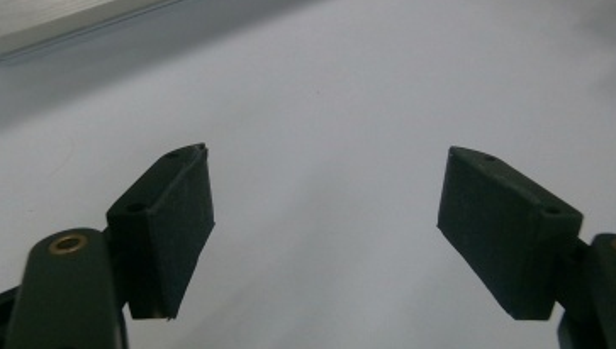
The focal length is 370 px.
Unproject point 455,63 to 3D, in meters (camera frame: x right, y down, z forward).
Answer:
(0.101, -0.076, 0.255)

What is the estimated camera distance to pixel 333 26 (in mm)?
255

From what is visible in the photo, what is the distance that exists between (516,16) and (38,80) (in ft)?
1.11

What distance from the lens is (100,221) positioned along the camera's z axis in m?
0.16

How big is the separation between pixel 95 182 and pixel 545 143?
253 millimetres

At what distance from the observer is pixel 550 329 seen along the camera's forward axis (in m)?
0.17

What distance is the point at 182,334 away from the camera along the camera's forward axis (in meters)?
0.14

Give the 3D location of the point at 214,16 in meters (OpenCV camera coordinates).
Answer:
(-0.061, -0.103, 0.240)

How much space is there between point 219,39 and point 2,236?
0.505 feet

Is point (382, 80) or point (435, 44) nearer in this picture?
point (382, 80)

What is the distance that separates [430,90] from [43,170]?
8.56 inches

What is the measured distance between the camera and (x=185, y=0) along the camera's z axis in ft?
0.80

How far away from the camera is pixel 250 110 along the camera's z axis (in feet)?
0.67

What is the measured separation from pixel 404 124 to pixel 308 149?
0.06 m

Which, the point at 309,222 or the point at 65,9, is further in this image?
the point at 65,9

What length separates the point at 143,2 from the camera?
0.741ft

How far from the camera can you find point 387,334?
15.2cm

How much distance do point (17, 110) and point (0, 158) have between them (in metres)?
0.03

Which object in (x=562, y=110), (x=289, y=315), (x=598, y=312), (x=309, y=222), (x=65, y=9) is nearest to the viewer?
(x=598, y=312)

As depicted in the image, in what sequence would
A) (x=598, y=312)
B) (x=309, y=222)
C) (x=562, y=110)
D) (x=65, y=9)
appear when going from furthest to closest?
(x=562, y=110)
(x=65, y=9)
(x=309, y=222)
(x=598, y=312)

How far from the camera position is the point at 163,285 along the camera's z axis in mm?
75

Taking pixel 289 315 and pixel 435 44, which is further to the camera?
pixel 435 44

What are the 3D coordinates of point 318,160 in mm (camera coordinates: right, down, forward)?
(5, -7, 193)
